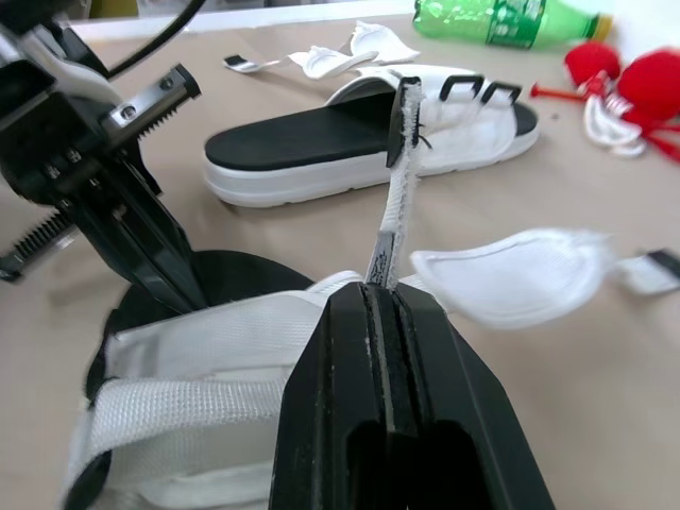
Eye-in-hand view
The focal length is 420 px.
In this image, the depth of point column 499, row 202 is roughly 11.7in.
The estimated depth of the white strap located at column 397, row 196 from the camera is 4.0in.
When point column 245, row 257 and point column 175, row 275 are compared by camera distance, the farther is point column 245, row 257.
The distance from the white strap located at column 397, row 196 to point column 499, row 202 is 8.7in.
The distance separating point column 563, row 80 and point column 210, row 241 is roughly 18.3in.
The photo places point column 210, row 241 at a depth of 9.8in.
The distance from the camera to point column 90, row 81 is 6.7in.
